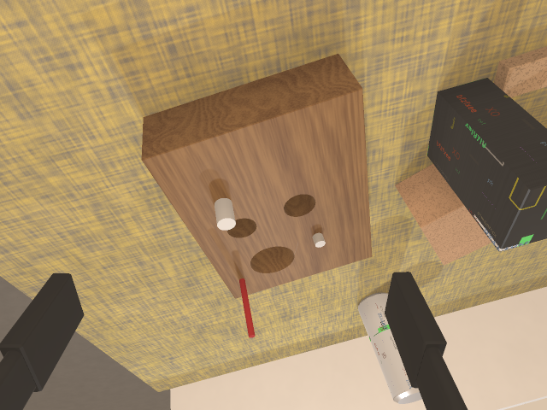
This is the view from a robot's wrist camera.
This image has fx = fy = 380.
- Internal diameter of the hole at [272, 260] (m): 0.041
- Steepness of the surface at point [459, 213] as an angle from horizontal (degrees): 2
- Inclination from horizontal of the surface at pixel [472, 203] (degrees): 90
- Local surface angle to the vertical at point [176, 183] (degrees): 90
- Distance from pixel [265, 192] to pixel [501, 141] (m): 0.164
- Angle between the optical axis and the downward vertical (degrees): 48
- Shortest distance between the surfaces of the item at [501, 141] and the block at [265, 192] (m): 0.073
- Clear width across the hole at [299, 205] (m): 0.026
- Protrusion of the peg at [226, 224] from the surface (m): 0.019
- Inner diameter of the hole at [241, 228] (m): 0.024
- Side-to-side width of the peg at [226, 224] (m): 0.013
